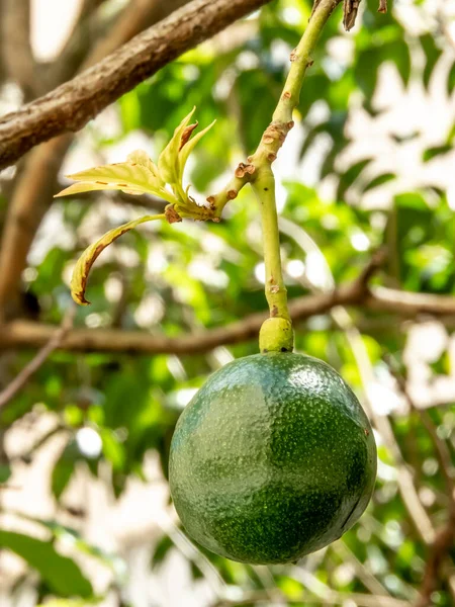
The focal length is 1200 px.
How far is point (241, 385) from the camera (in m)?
0.56
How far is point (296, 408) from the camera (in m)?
0.55
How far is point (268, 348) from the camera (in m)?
0.58
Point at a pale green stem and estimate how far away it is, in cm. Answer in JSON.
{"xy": [272, 244], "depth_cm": 53.3}
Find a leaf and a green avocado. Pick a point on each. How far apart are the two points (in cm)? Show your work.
Leaf: at (121, 178), depth ~ 51.3 cm
Green avocado: at (272, 458), depth ~ 53.3 cm
Gap across the image ~ 13.8 cm
Depth gap = 53.3 - 51.3 = 2.0 cm
Total distance = sqrt(gap across the image**2 + depth gap**2) = sqrt(13.8**2 + 2.0**2) = 13.9 cm
